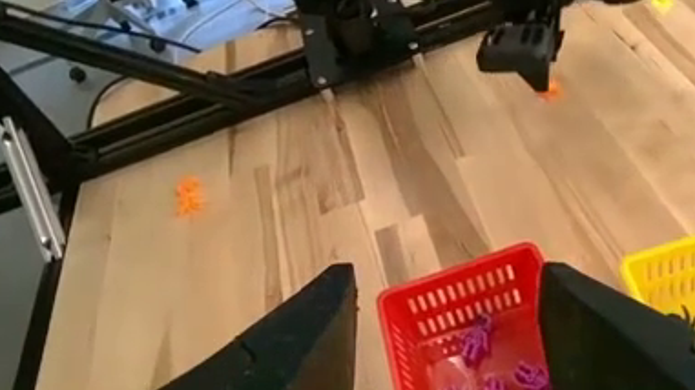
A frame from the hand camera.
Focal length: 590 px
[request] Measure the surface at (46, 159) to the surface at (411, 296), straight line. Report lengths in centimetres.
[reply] 47.1 centimetres
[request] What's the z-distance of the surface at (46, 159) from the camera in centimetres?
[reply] 67.2 centimetres
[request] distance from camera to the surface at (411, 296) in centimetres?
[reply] 40.1 centimetres
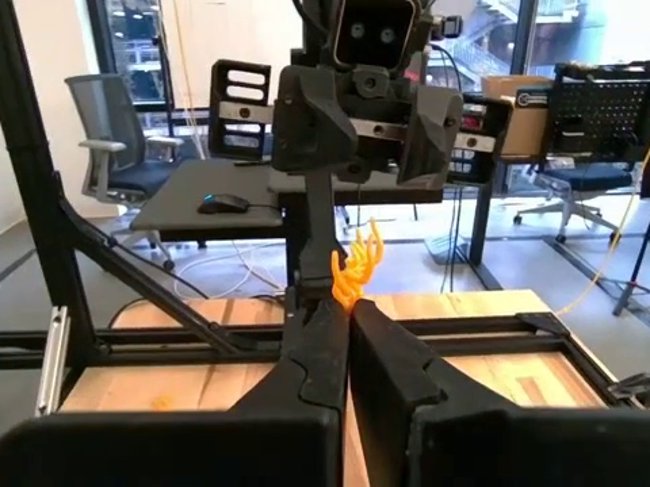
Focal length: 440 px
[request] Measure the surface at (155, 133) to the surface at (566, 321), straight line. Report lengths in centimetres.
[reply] 297.6 centimetres
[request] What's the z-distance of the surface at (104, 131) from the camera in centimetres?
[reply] 255.5 centimetres
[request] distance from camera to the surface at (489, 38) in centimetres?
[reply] 327.6 centimetres
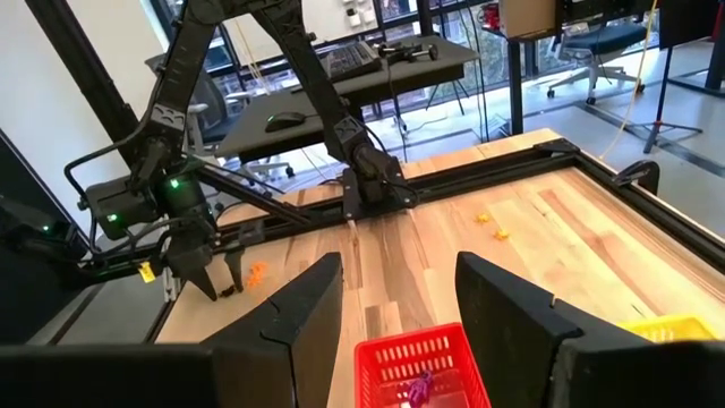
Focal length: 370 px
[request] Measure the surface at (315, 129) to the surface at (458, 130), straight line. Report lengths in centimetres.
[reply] 217.6 centimetres
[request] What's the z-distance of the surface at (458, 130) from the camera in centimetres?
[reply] 298.3 centimetres
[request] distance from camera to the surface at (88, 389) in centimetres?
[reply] 3.5 centimetres
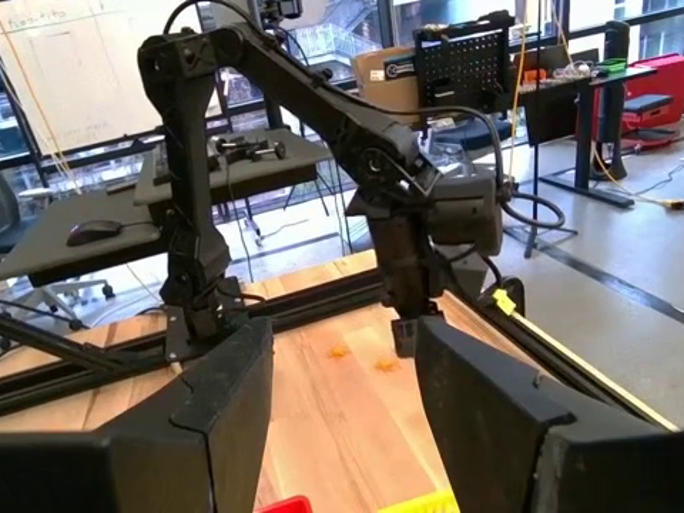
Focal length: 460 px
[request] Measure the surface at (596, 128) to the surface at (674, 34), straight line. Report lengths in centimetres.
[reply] 198.5 centimetres
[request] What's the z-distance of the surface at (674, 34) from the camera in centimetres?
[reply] 431.6 centimetres
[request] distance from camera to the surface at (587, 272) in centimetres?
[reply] 233.6 centimetres
